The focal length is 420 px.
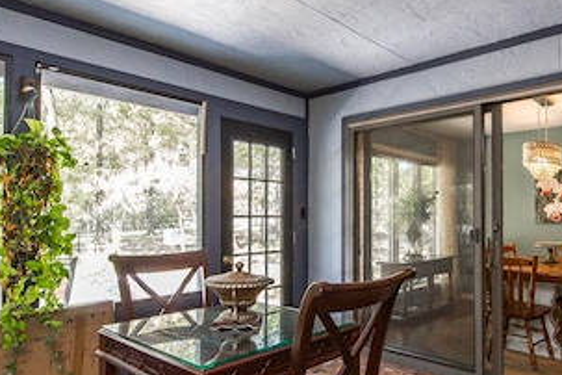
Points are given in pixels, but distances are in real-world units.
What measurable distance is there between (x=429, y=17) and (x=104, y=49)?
2.09m

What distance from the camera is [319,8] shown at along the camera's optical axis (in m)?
2.58

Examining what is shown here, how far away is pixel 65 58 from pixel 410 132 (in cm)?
245

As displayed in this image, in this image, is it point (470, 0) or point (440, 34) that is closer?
point (470, 0)

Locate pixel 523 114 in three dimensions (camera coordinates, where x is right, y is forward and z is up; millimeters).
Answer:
(2882, 4619, 852)

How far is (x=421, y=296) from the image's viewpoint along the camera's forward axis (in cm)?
318

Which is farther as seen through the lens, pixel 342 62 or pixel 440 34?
pixel 342 62

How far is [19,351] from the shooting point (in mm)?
2440

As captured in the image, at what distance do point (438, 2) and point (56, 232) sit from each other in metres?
2.48

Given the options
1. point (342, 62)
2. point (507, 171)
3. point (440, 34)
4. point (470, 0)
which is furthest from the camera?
point (507, 171)

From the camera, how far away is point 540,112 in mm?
4550

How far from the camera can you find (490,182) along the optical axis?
2863 millimetres

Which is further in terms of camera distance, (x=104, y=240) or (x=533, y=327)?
(x=533, y=327)

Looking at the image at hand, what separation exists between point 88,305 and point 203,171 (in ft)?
4.05

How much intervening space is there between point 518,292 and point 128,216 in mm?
3049

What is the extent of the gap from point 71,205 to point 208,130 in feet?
3.58

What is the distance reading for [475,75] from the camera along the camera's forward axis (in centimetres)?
294

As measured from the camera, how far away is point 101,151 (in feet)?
9.98

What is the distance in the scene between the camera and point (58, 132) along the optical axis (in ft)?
8.44

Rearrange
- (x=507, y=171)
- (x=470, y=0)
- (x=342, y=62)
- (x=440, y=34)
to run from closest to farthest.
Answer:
(x=470, y=0) < (x=440, y=34) < (x=342, y=62) < (x=507, y=171)

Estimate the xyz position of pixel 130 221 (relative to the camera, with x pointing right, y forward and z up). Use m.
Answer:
(-0.98, 3.10, -0.25)

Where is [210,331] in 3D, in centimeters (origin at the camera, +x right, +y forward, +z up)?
(-24, 159, -54)

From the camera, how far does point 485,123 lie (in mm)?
2933
